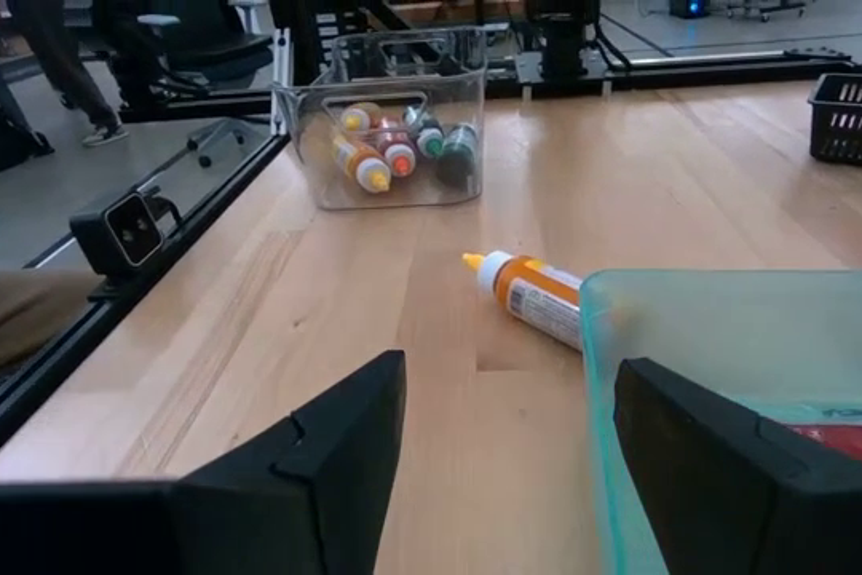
I'm aiming for the teal tray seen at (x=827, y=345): left or right from here? Answer: right
Q: how far are the fingertips from the bottle seen at (x=529, y=286)? I need it in centimeters. No need to be exact. Answer: 19 cm
Quick check: fingertips to the teal tray, along the approach axis, how far? I need it in centimeters. No need to be exact. Answer: 10 cm
